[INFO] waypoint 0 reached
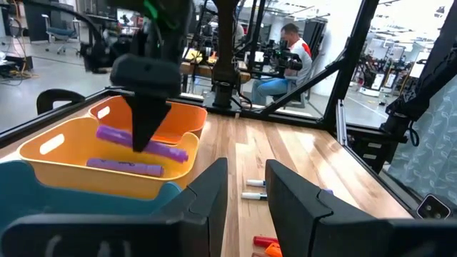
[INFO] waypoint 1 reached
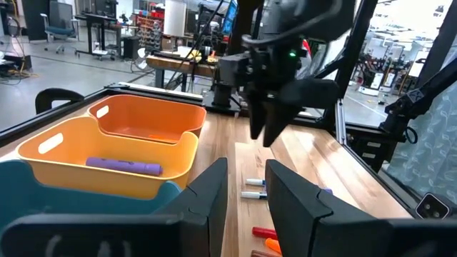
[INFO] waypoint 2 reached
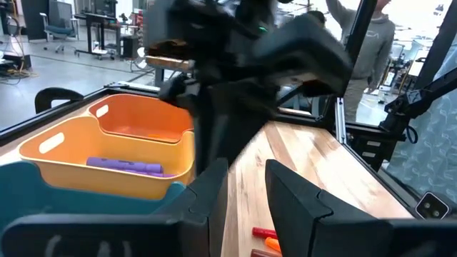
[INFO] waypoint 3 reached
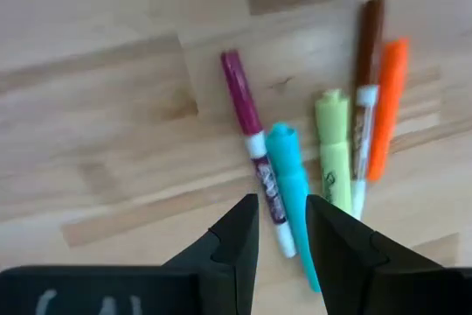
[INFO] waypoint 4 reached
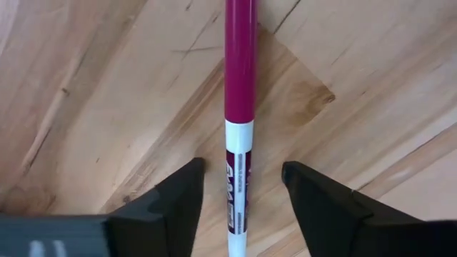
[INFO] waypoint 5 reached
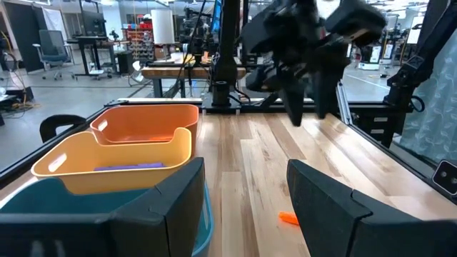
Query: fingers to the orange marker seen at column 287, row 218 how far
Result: approx 25.3 centimetres
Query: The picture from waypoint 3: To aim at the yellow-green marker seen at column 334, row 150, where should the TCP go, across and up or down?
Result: 3.5 centimetres right and 0.1 centimetres up, roughly.
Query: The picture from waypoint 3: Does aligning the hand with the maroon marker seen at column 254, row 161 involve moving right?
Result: No.
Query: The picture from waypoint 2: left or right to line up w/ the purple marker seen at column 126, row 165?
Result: Should be left.
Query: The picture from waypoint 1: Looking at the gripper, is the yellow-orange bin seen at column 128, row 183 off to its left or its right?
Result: left
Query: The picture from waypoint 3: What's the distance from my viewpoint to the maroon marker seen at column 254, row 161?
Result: Around 17.7 centimetres.
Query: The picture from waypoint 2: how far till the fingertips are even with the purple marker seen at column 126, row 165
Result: 22.0 centimetres ahead.
